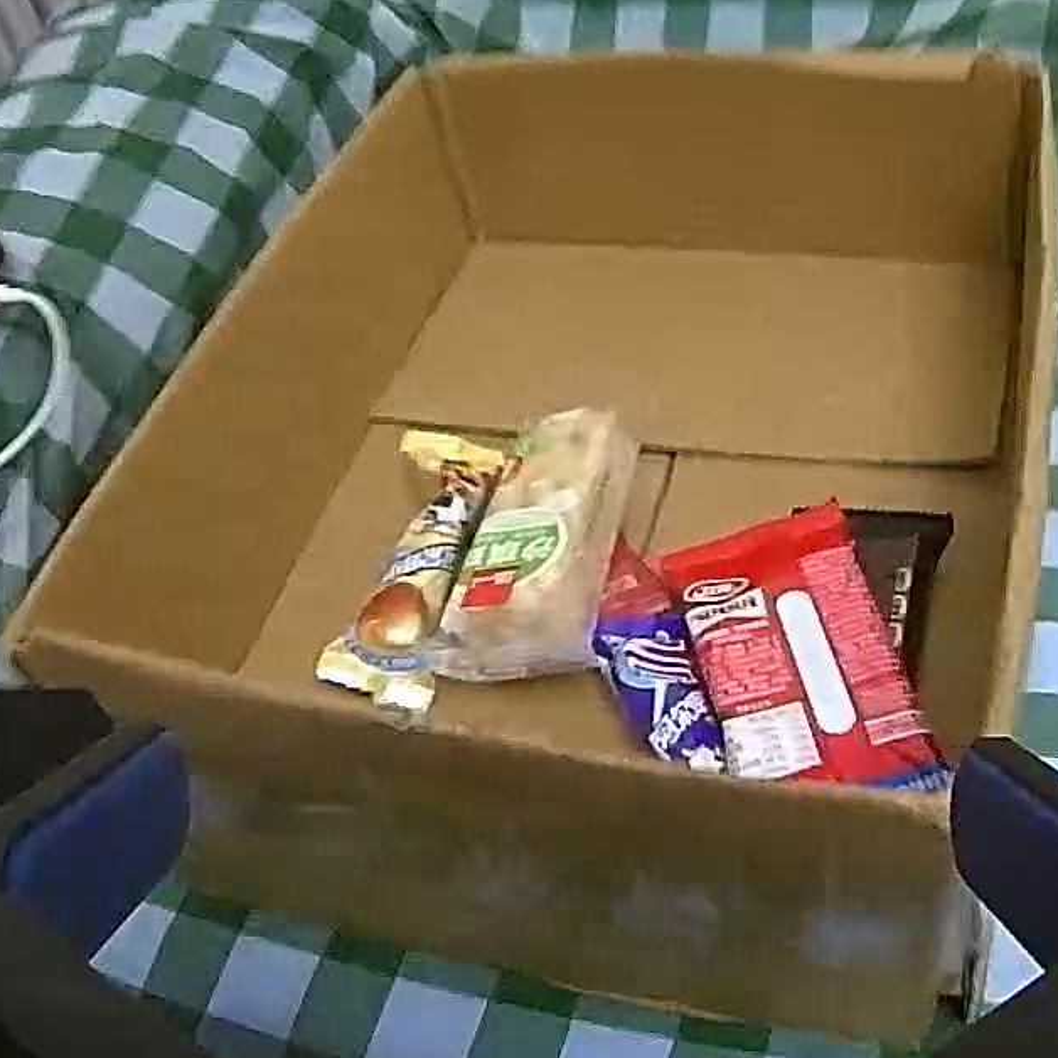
Operator: Seen by the camera, which item is not farther right, the nut bar or the red packet at (796,661)? Return JSON.
Robot: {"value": "the nut bar"}
Operator: After turning this image a quarter turn counterclockwise, is the red packet at (796,661) below or above the nut bar? Return JSON.
Robot: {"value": "above"}
